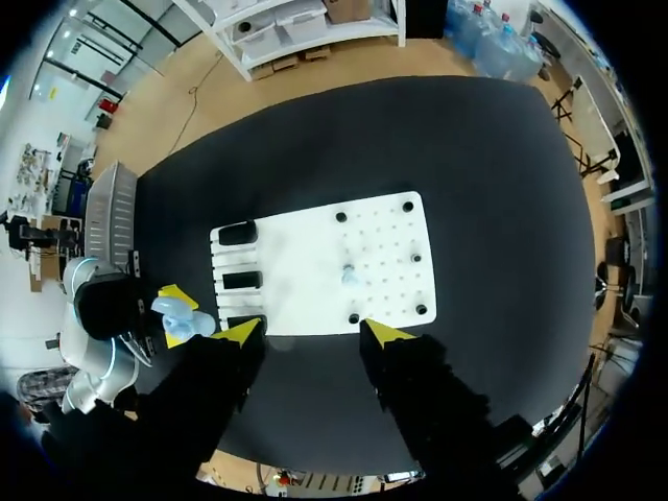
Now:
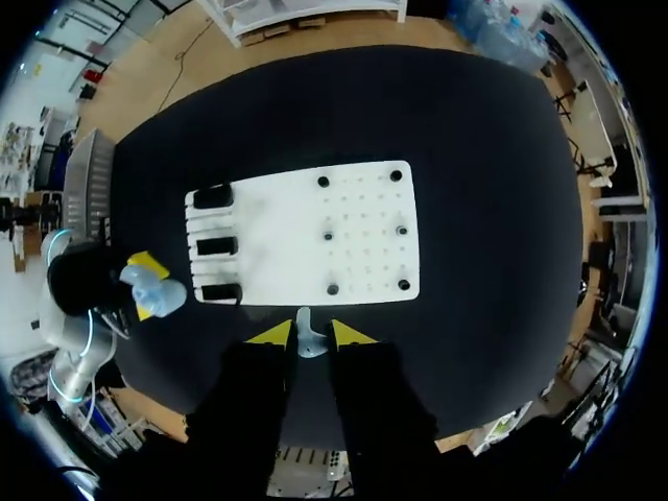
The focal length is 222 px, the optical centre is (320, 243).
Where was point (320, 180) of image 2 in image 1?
[338, 215]
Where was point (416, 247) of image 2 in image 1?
[431, 273]
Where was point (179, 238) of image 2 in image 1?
[204, 272]
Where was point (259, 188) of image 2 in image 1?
[281, 225]
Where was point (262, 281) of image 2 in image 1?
[286, 313]
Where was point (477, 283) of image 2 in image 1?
[492, 301]
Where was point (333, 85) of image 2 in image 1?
[343, 122]
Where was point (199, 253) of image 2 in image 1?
[225, 286]
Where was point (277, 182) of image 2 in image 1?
[297, 219]
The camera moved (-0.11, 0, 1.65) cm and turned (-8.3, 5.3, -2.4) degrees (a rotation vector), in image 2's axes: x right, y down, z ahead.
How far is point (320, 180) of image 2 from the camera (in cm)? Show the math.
Match in image 1: (338, 215)
Lens distortion: small
Corrected for the turn = (338, 215) rotated by (8.3, -5.3, 2.4) degrees = (319, 182)
Disparity in y = 182 − 180 = 2 px, too small to triangulate
Depth by eye ≈ 22.8 cm
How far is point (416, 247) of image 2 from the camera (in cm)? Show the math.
Match in image 1: (431, 273)
Lens distortion: too large to triangulate
Depth by eye ≈ 22.8 cm
